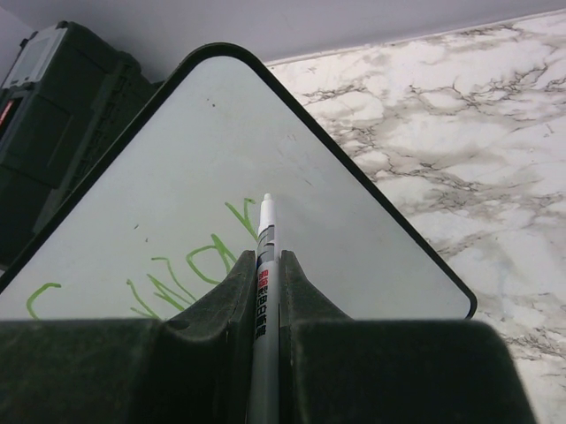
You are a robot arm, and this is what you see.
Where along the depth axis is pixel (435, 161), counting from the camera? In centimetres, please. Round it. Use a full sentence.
Along the camera's viewing axis, pixel (435, 161) is 41 cm out.
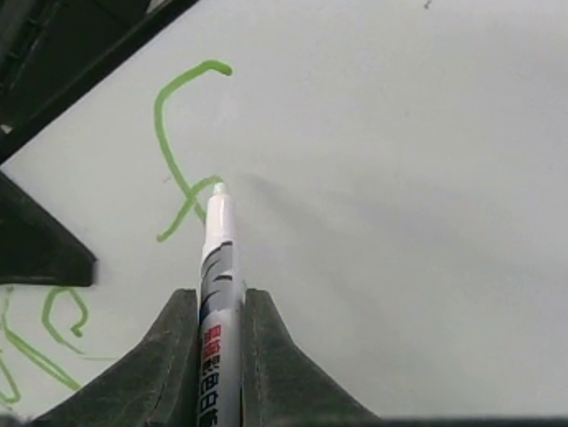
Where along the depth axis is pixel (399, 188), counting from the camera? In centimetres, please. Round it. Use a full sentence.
Along the camera's viewing axis, pixel (399, 188) is 23 cm out.
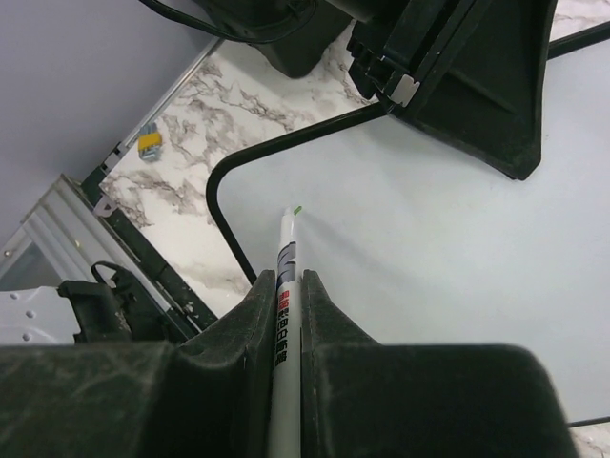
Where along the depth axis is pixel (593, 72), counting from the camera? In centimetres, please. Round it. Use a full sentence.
Along the camera's viewing axis, pixel (593, 72) is 16 cm out.
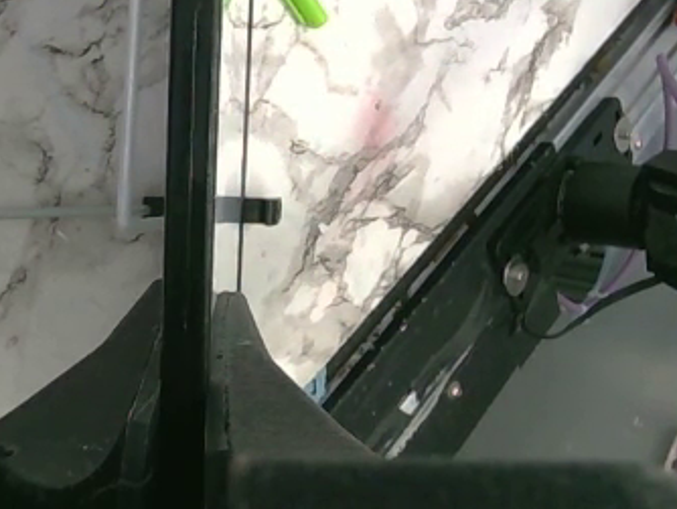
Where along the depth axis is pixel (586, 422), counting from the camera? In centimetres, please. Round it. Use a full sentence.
Along the camera's viewing axis, pixel (586, 422) is 74 cm out.
